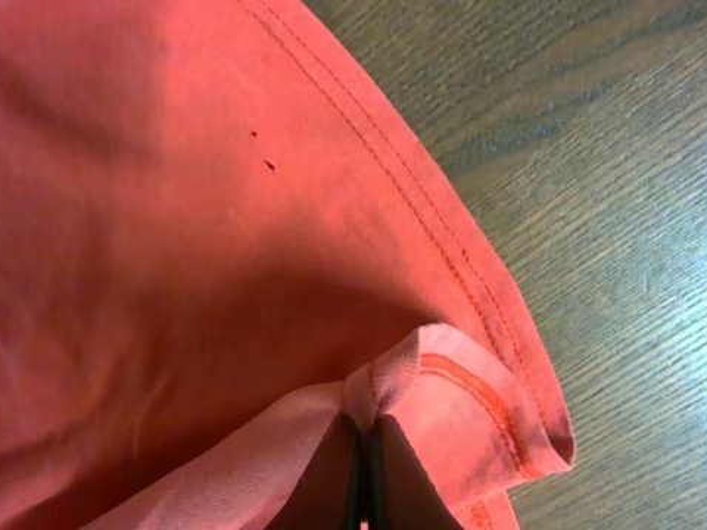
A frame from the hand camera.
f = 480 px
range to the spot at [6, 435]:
0.203 meters
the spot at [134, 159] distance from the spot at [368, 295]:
0.098 meters
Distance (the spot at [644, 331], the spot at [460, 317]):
0.058 meters
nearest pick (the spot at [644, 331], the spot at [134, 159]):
the spot at [644, 331]
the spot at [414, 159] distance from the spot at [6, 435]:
0.203 meters
